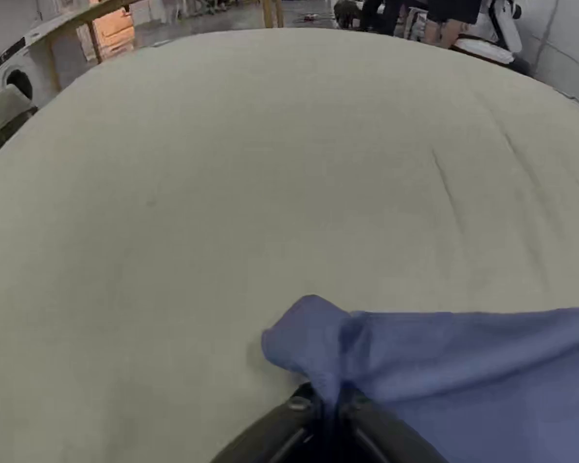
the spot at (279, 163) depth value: 8.2 in
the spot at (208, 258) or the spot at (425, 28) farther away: The spot at (425, 28)
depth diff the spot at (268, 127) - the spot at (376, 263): 4.1 in
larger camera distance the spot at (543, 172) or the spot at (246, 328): The spot at (543, 172)
